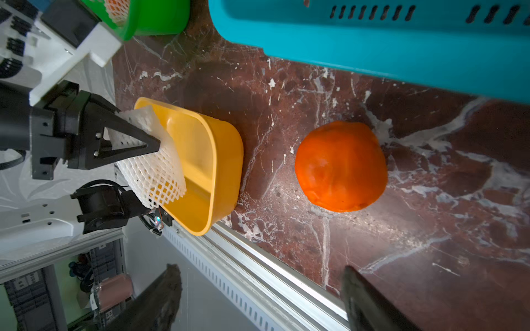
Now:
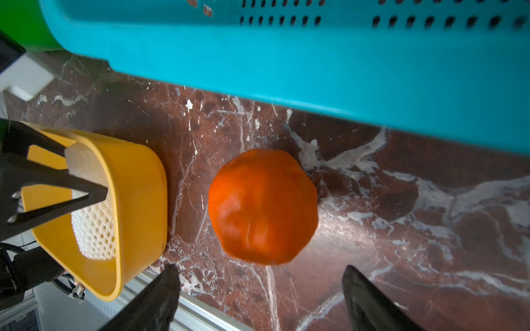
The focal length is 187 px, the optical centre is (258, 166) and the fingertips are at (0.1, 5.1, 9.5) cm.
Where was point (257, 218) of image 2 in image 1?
[340, 170]
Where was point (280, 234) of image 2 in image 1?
[356, 185]
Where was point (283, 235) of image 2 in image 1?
[359, 186]
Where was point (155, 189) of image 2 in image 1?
[237, 152]
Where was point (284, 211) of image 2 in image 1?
[363, 168]
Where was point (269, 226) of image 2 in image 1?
[350, 177]
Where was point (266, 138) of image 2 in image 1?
[341, 115]
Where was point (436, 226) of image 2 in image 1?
[505, 205]
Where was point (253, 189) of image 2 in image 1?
[341, 149]
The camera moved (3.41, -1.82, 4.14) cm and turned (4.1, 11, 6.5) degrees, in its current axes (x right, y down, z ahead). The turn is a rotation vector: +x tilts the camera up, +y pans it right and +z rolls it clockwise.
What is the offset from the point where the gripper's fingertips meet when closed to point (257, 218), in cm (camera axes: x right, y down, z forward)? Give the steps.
In image 1: (340, 170)
Lens distortion: small
Without the rotation = (340, 170) rotated by (-4.1, -11, -6.5) degrees = (301, 176)
Shift in x = 301 - 257 = 44 px
Pixels from centre = 301 - 258 = 43 px
Depth = (focal length × move right - pixels from centre × move ahead) / shift = (187 × 3.41 - 43 × 4.14) / 44 = (637.67 - 178.02) / 44 = 459.65 / 44 = 10.4 cm
Right of the camera ≈ -0.1 cm
Down from the camera ≈ 2.7 cm
Offset = (right, down, depth) - fingertips = (-0.1, 2.7, 10.4) - (0.1, 5.1, 9.5) = (-0.2, -2.4, 0.9) cm
Between the fingers? no
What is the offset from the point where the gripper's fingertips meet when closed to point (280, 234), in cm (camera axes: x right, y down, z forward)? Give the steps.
In image 1: (356, 185)
Lens distortion: small
Without the rotation = (356, 185) rotated by (-4.1, -11, -6.5) degrees = (317, 188)
Shift in y = 188 - 234 = -46 px
Pixels from centre = 188 - 166 = 22 px
Depth = (focal length × move down - pixels from centre × move ahead) / shift = (187 × (-1.82) - 22 × 4.14) / (-46) = (-340.34 - 91.08) / (-46) = -431.42 / (-46) = 9.4 cm
Right of the camera ≈ 1.1 cm
Down from the camera ≈ 3.2 cm
Offset = (right, down, depth) - fingertips = (1.1, 3.2, 9.4) - (0.1, 5.1, 9.5) = (1.0, -1.9, -0.1) cm
Between the fingers? maybe
